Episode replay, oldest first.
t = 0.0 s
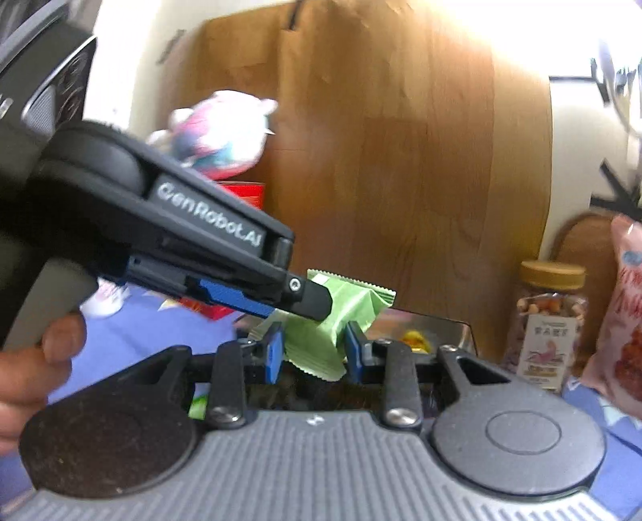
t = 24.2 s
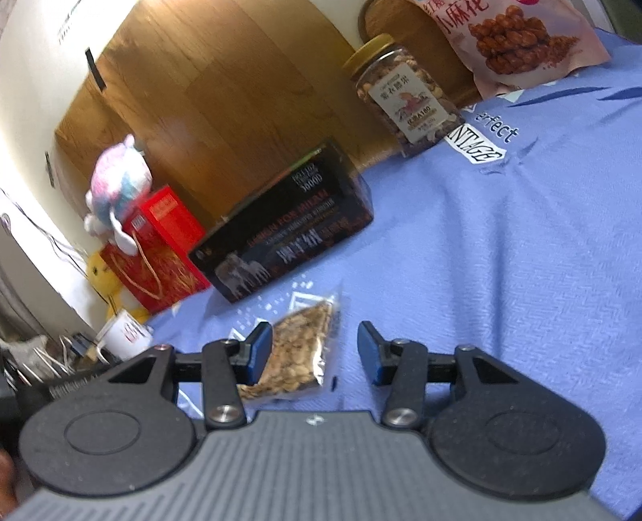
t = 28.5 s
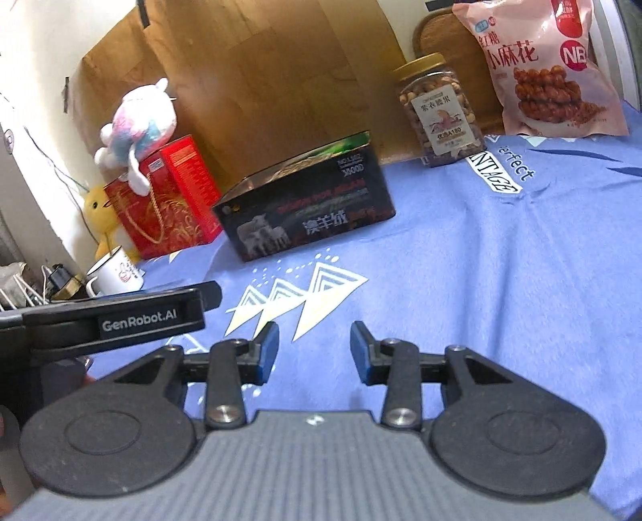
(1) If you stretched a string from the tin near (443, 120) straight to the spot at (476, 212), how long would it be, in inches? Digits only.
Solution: 7.4
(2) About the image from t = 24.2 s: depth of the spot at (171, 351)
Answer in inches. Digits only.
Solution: 3.3
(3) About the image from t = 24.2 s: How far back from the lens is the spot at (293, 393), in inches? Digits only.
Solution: 6.4
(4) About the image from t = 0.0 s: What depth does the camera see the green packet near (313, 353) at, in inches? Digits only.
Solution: 5.5
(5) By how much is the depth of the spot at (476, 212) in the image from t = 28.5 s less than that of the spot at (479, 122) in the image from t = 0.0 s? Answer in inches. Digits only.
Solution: 2.9
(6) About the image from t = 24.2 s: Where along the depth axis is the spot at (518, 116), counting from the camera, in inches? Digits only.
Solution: 8.3
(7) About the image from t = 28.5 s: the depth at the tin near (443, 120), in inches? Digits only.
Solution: 13.5
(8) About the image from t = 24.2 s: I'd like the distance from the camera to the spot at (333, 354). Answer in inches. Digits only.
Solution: 6.9
